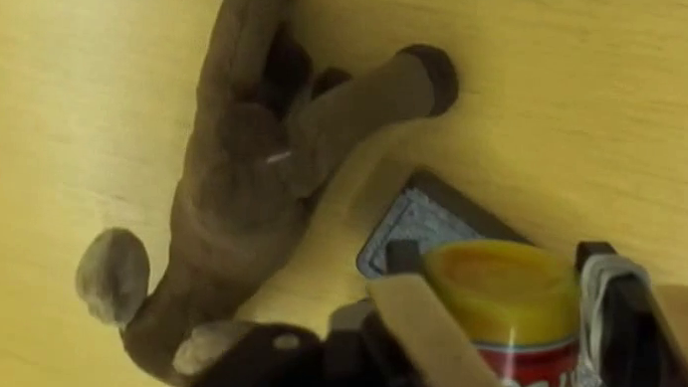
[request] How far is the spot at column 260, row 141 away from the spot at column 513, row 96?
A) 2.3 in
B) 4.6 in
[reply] B) 4.6 in
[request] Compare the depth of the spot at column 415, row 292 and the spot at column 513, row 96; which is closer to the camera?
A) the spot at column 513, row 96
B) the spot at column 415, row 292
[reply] B) the spot at column 415, row 292
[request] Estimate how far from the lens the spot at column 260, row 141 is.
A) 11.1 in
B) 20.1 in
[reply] A) 11.1 in
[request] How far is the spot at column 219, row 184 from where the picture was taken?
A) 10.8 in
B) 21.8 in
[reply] A) 10.8 in
